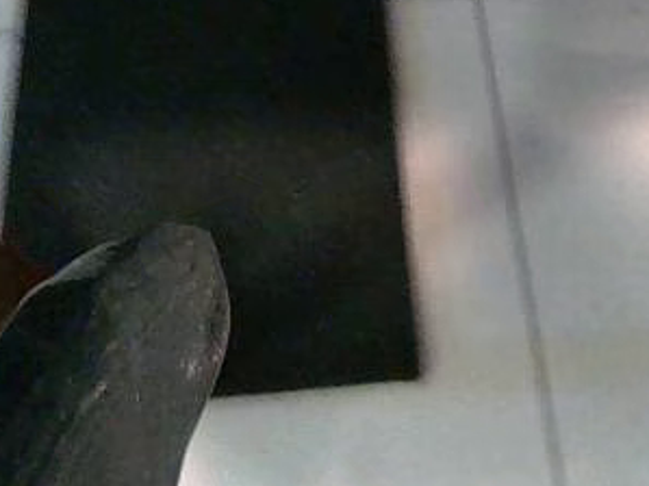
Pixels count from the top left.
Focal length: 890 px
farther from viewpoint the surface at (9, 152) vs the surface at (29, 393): The surface at (9, 152)
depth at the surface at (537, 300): 66 centimetres
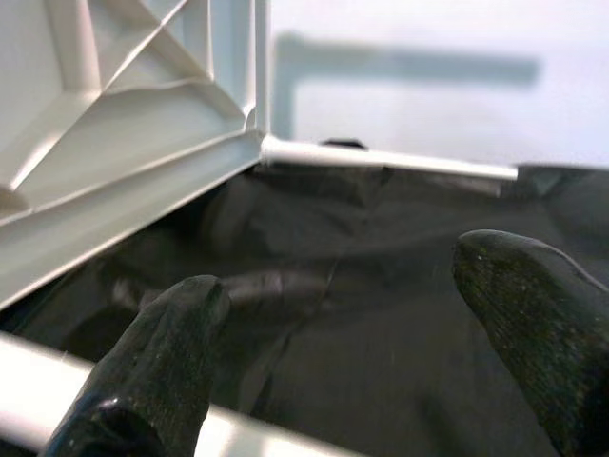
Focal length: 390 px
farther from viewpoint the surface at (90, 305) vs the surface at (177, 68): The surface at (177, 68)
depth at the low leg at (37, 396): 16 centimetres
